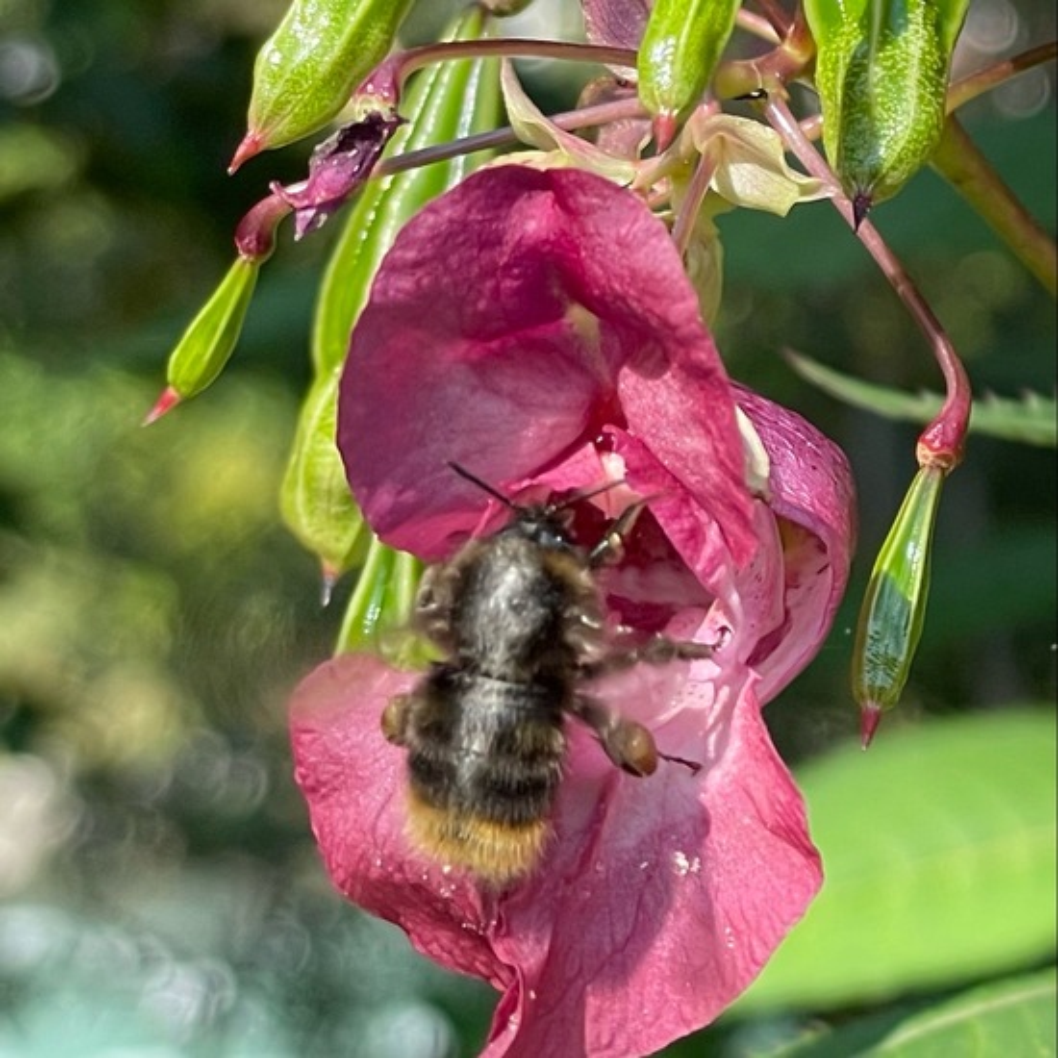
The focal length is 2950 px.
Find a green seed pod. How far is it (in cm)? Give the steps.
Location: (895, 603)
Opposite edges: (864, 745), (928, 466)
Span in pixels = sqrt((928 - 864)^2 + (745 - 466)^2) = 286 px
Real span: about 1.1 cm
Depth = focal length * real span / span in pixels = 2950 * 1.1 / 286 = 11.3 cm
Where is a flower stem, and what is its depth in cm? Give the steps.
Location: (945, 354)
Opposite edges: (776, 97), (960, 458)
Span in pixels = sqrt((960 - 776)^2 + (458 - 97)^2) = 405 px
Real span: about 1.7 cm
Depth = focal length * real span / span in pixels = 2950 * 1.7 / 405 = 12.4 cm
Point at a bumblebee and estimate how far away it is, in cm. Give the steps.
Location: (514, 689)
Opposite edges: (468, 870), (572, 497)
Span in pixels = sqrt((572 - 468)^2 + (870 - 497)^2) = 387 px
Real span: about 1.6 cm
Depth = focal length * real span / span in pixels = 2950 * 1.6 / 387 = 12.2 cm
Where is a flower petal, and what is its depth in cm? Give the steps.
Location: (528, 354)
Opposite edges: (343, 393), (701, 324)
Span in pixels = sqrt((701 - 343)^2 + (393 - 324)^2) = 365 px
Real span: about 1.5 cm
Depth = focal length * real span / span in pixels = 2950 * 1.5 / 365 = 12.1 cm
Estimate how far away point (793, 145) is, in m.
0.122
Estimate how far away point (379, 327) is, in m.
0.120
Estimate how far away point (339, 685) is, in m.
0.128
